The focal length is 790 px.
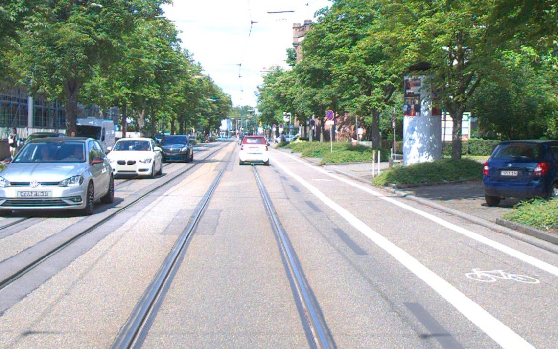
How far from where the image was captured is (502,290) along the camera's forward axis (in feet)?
27.3

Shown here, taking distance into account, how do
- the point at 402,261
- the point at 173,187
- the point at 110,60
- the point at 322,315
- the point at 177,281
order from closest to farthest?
the point at 322,315 → the point at 177,281 → the point at 402,261 → the point at 173,187 → the point at 110,60

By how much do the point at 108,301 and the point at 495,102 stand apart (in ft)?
100

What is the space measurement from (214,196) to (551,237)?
941 centimetres

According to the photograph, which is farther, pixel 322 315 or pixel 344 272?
pixel 344 272

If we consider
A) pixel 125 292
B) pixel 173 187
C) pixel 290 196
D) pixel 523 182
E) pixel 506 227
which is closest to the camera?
pixel 125 292

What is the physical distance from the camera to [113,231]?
1235 centimetres

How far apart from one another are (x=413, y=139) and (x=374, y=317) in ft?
84.6

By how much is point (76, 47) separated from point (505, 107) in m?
19.3

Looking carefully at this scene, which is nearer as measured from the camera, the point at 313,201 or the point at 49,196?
the point at 49,196

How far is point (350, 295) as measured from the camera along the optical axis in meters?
7.70

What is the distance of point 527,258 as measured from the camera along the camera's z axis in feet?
35.1

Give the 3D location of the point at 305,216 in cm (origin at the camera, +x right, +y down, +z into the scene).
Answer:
(51, 76, 1529)

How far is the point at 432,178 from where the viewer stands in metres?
27.1

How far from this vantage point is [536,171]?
1711cm

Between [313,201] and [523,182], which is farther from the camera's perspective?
[313,201]

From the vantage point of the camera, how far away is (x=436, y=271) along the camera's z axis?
927cm

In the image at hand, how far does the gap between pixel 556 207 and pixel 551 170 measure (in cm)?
368

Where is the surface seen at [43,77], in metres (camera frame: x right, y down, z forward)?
(-12.05, -4.72, 39.95)

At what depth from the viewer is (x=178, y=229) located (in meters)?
12.7

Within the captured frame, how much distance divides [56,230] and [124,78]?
39.1 meters

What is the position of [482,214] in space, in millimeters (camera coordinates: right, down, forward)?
(4126, 768, 16206)

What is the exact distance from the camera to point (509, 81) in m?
31.4
